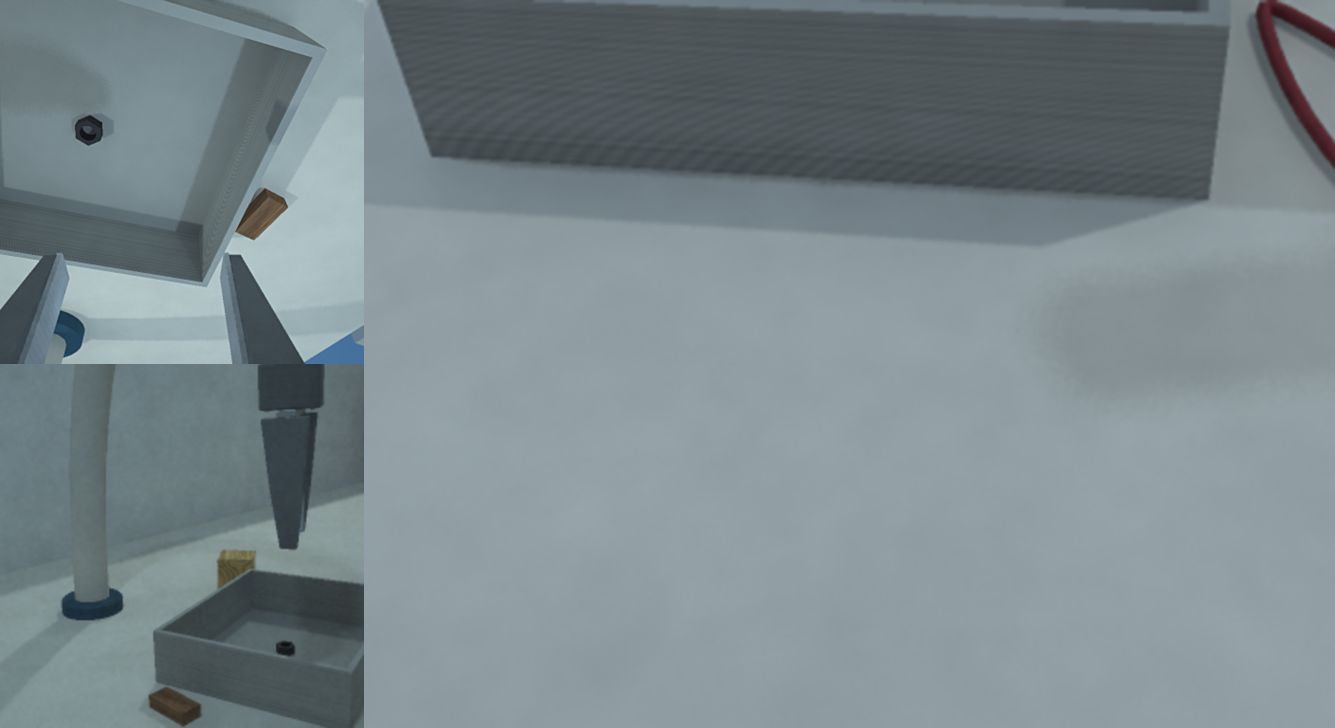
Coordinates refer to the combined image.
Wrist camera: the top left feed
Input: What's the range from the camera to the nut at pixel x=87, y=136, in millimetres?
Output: 261 millimetres
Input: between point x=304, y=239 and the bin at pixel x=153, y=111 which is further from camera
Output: Point x=304, y=239
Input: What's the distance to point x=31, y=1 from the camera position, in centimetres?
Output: 20.9 centimetres
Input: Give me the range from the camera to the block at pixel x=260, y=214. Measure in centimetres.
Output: 30.5 centimetres
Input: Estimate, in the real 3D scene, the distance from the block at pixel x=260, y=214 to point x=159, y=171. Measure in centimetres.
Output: 10.2 centimetres
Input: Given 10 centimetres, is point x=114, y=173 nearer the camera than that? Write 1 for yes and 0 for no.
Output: 0
